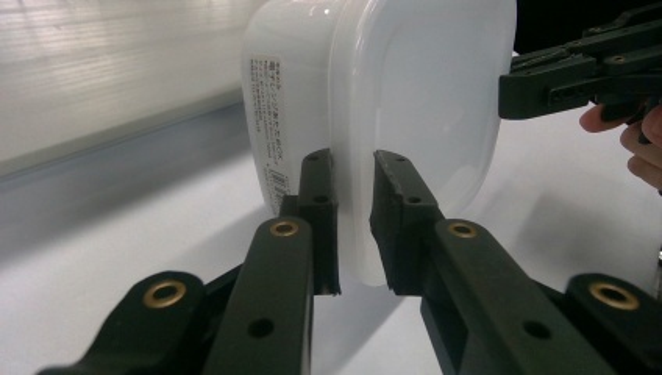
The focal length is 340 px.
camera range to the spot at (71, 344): 13.5 cm
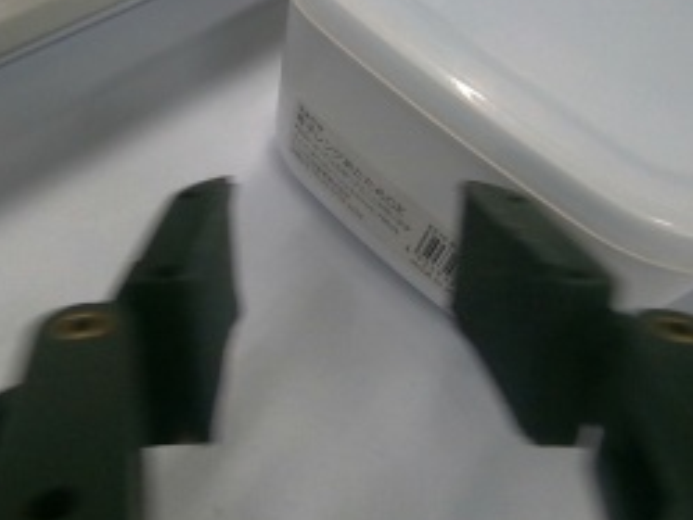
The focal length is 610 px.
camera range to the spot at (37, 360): 6.7 cm
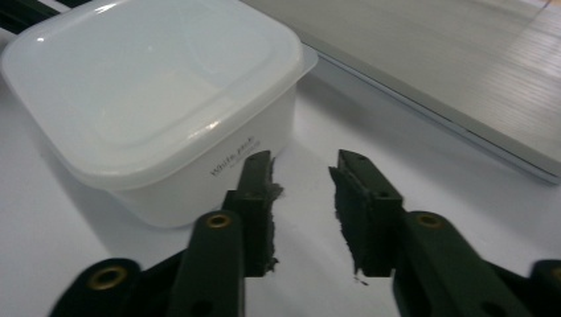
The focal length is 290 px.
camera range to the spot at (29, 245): 15.0 cm
